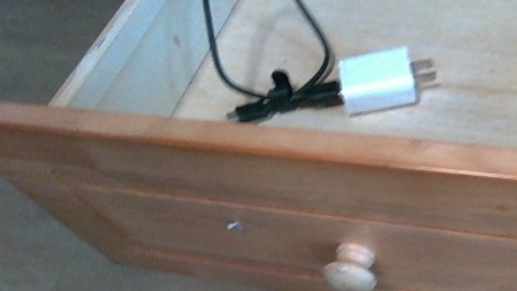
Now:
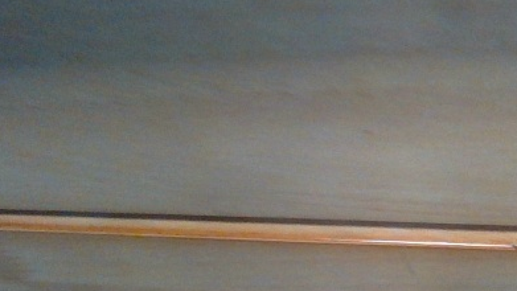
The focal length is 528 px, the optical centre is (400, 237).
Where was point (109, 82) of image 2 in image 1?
out of view
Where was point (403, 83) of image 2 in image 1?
out of view
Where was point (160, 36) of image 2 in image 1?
out of view
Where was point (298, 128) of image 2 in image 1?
out of view
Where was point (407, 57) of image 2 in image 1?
out of view
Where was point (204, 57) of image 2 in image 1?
out of view
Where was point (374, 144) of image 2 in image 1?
out of view
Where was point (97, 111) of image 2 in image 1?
out of view
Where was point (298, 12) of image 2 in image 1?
out of view
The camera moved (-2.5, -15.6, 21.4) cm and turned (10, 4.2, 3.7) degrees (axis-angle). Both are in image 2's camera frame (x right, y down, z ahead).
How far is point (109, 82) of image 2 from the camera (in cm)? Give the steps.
Match in image 1: out of view, so can't triangulate
Estimated depth ≈ 8.8 cm
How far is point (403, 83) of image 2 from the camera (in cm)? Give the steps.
Match in image 1: out of view, so can't triangulate
Estimated depth ≈ 8.2 cm
